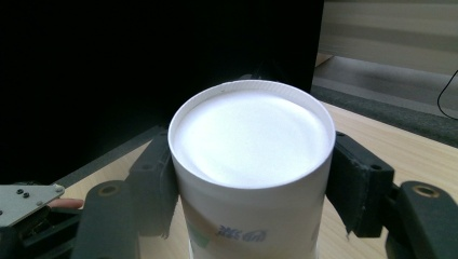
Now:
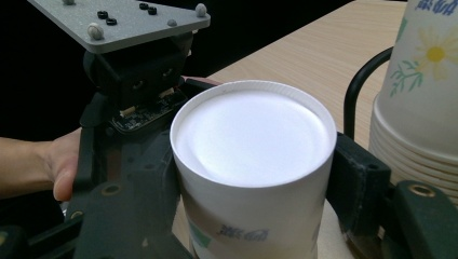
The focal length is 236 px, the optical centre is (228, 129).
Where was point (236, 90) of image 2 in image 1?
moved
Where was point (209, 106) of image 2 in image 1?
moved
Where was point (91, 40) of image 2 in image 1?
out of view
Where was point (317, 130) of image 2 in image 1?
moved
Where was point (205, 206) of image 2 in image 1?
moved
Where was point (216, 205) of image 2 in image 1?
moved
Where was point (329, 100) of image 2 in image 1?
hidden
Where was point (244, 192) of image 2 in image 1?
moved
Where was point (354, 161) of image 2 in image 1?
on the gripper
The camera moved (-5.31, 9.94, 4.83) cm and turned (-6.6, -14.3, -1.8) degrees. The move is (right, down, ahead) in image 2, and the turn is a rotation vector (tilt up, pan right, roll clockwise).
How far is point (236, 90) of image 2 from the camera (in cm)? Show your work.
In image 1: it moved, so can't triangulate
Estimated depth ~ 9.2 cm
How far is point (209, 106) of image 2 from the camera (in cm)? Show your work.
In image 1: it moved, so can't triangulate
Estimated depth ~ 8.8 cm
